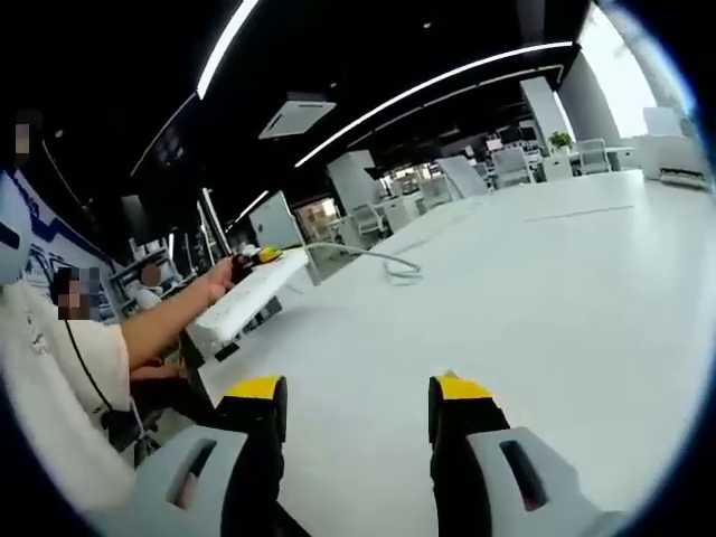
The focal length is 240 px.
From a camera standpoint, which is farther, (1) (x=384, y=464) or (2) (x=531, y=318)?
(2) (x=531, y=318)

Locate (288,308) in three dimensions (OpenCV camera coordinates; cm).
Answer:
(-15.2, 7.9, 49.9)

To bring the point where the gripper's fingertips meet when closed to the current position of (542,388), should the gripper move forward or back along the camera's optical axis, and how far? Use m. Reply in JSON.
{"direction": "back", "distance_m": 0.022}

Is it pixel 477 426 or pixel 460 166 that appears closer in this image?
pixel 477 426

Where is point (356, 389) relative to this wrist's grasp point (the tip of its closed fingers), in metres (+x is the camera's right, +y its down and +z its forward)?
(-0.012, 0.050, 0.065)

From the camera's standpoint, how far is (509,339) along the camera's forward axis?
0.167m

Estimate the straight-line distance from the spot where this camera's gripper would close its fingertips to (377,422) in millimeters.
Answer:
59

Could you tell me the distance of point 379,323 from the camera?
293 mm

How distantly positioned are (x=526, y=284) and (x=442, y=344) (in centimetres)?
13.1

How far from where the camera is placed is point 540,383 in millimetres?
111

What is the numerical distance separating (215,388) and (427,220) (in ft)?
2.691

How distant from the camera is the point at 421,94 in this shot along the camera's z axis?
3923mm

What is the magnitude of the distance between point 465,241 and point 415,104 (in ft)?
17.352

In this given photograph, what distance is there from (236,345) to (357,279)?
0.284m

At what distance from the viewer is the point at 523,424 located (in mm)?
92

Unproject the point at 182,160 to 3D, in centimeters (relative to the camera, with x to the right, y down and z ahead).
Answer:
(-70.3, -45.0, 67.8)

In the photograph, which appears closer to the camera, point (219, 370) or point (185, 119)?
point (219, 370)

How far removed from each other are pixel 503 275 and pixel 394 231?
3.618m

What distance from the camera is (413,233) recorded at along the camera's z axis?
721 mm

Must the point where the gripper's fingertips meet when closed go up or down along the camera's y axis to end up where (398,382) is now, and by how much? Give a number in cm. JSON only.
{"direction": "down", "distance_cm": 3.7}

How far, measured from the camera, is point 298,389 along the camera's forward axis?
219 mm

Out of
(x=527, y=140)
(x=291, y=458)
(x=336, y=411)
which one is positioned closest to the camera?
(x=291, y=458)

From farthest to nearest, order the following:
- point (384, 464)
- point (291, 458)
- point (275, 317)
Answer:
point (275, 317) → point (291, 458) → point (384, 464)

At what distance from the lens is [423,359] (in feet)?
0.645

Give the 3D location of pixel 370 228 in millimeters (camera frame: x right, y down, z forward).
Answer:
(238, -756, 4074)

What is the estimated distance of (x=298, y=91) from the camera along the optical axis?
7.801ft

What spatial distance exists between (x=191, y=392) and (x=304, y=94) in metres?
3.398
